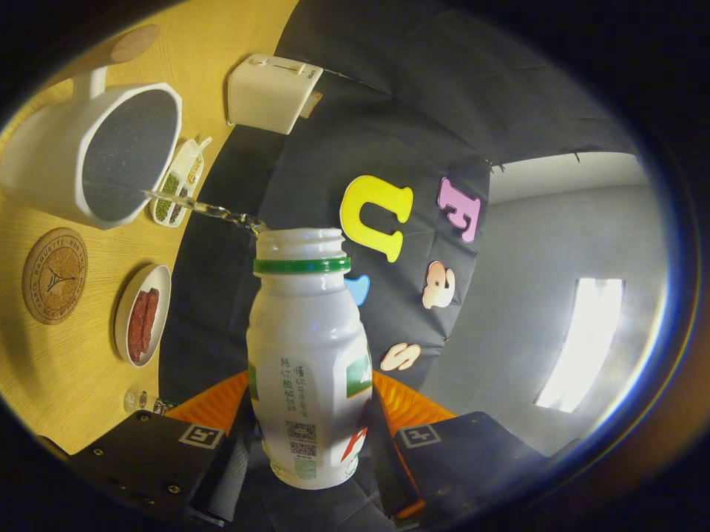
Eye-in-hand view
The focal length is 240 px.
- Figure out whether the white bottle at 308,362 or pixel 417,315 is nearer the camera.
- The nearer one is the white bottle at 308,362.
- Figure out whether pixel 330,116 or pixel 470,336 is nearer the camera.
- The nearer one is pixel 330,116.
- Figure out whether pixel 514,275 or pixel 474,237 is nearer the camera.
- The nearer one is pixel 474,237.
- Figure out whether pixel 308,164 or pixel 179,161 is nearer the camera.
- The nearer one is pixel 179,161.
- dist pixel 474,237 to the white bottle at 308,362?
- I get 1386 millimeters.
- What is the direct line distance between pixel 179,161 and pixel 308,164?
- Roughly 521 millimeters.
